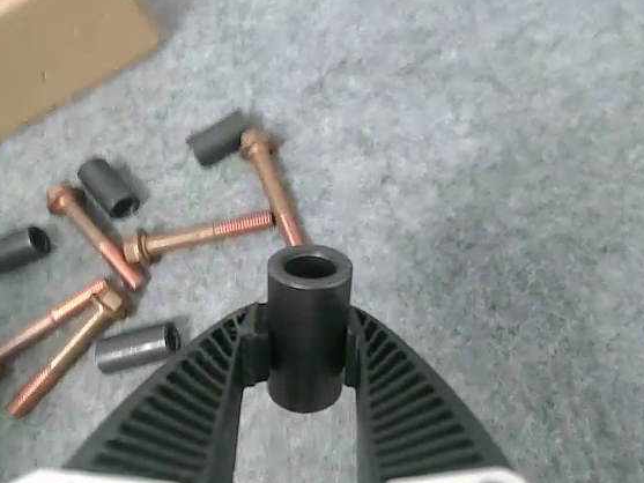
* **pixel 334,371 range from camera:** 0.128 m
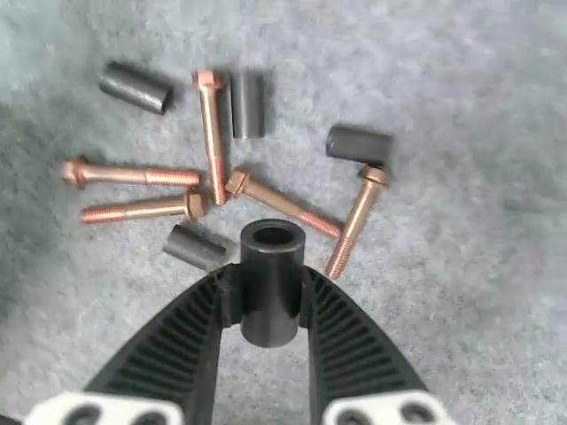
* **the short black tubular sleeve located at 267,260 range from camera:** 0.116 m
